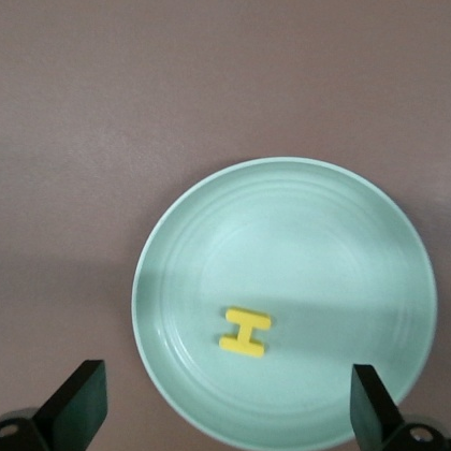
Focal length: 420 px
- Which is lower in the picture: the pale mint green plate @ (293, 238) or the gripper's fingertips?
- The gripper's fingertips.
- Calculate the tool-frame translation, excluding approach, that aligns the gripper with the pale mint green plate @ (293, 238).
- Right by 3.6 cm, up by 4.3 cm.
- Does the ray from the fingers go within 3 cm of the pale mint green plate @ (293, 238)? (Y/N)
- N.
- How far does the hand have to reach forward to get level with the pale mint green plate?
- Roughly 12.7 cm.
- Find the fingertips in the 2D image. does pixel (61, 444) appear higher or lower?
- Lower.
